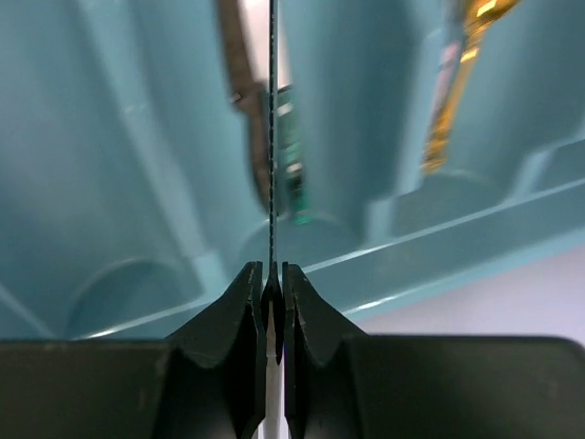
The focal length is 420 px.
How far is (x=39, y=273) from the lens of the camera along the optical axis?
0.803 feet

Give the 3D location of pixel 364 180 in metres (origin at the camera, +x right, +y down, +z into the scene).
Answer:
(0.045, -0.025, 0.263)

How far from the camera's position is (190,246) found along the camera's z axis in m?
0.207

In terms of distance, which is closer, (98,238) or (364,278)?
(98,238)

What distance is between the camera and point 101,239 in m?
0.271

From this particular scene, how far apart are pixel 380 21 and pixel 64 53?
145mm

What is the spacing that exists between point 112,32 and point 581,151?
1.210 feet

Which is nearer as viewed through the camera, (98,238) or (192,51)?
(192,51)

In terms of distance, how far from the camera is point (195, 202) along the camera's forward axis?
0.193 meters

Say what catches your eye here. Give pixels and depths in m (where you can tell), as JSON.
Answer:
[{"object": "gold spoon", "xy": [475, 25], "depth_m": 0.242}, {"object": "thin utensil", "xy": [271, 120]}]

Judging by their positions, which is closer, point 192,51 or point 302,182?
point 192,51

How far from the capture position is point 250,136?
10.06 inches

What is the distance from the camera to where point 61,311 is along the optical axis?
265 millimetres

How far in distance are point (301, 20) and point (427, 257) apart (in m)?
0.189

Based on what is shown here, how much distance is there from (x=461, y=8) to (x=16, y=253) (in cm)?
28.5

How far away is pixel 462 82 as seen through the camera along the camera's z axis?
0.904 ft

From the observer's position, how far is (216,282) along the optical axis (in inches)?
10.85

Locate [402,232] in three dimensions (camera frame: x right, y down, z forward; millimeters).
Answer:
(82, 9, 316)
